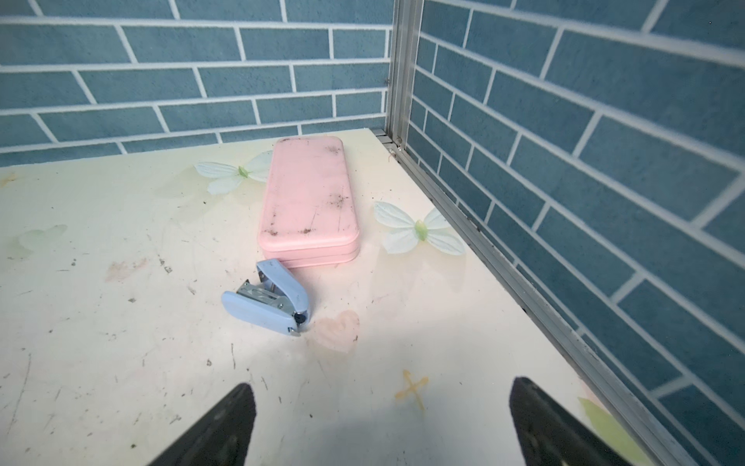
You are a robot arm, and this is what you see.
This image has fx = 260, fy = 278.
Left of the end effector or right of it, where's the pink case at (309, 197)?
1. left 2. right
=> 1
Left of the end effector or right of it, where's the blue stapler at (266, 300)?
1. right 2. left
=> 2
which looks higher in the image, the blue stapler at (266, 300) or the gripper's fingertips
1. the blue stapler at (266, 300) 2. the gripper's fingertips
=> 1
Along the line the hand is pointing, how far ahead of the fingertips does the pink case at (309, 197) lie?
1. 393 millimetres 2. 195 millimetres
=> 2
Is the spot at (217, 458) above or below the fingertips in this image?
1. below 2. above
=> 1
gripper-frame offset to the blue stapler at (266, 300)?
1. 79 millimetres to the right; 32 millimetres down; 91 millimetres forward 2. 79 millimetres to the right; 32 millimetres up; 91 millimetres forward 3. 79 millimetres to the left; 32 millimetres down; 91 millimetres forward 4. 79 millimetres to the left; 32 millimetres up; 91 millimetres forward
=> 3
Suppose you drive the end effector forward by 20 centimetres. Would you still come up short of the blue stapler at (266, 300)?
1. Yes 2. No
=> 2
